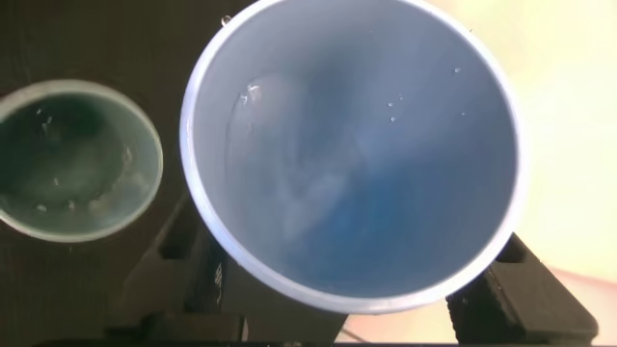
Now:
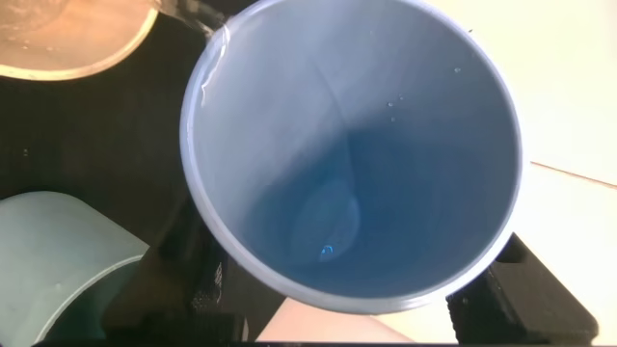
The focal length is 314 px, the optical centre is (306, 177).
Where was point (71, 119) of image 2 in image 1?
[57, 35]
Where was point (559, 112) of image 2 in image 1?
out of view
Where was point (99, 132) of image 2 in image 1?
[90, 49]
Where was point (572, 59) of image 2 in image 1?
out of view
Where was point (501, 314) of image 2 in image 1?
on the gripper
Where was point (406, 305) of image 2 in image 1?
on the gripper
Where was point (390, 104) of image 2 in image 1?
moved
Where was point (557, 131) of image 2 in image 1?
out of view
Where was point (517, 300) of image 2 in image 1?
on the gripper
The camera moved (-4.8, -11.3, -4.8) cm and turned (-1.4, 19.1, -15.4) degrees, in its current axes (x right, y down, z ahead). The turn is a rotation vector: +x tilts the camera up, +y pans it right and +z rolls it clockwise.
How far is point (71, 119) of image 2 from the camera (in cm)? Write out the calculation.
Same point in image 1: (57, 35)
Lens distortion: small
With the camera's turn undone = (57, 35) rotated by (1.4, -19.1, 15.4) degrees = (-110, -142)
Parallax in y = -142 − 119 = -261 px
Pixels from centre = -142 − 177 = -319 px
Depth = (focal length × move down − pixels from centre × move ahead) ÷ parallax = (314 × (-11.3) − (-319) × (-4.8)) ÷ (-261) = (-3548.2 − 1531.2) ÷ (-261) = -5079.4 ÷ (-261) = 19.5 cm
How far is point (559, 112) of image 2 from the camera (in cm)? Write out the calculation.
Same point in image 1: out of view, so can't triangulate
Depth by eye ≈ 33.5 cm
